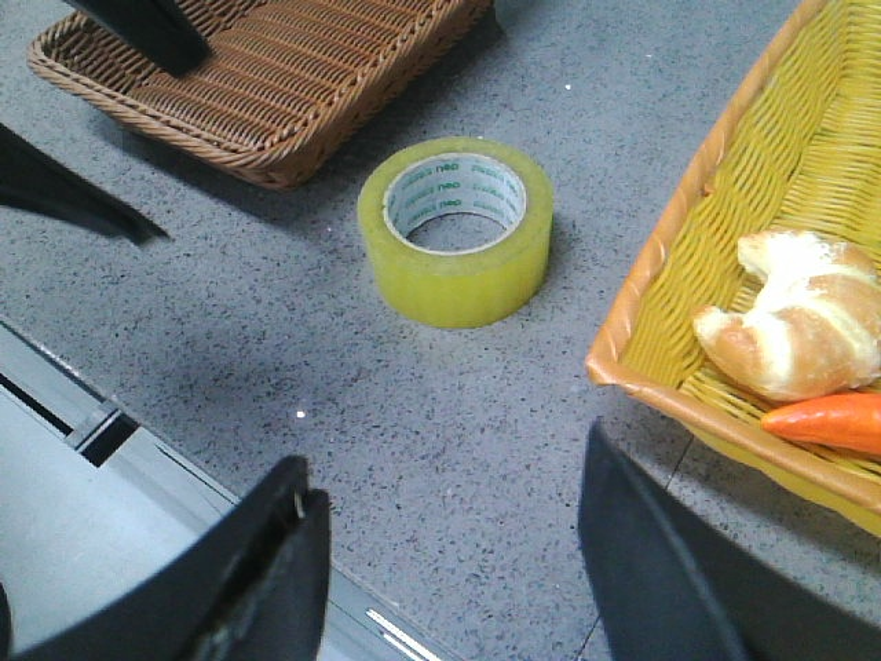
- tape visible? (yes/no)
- Yes.
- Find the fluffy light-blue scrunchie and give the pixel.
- Fluffy light-blue scrunchie not visible.
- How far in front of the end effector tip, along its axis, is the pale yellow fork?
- Not in view.
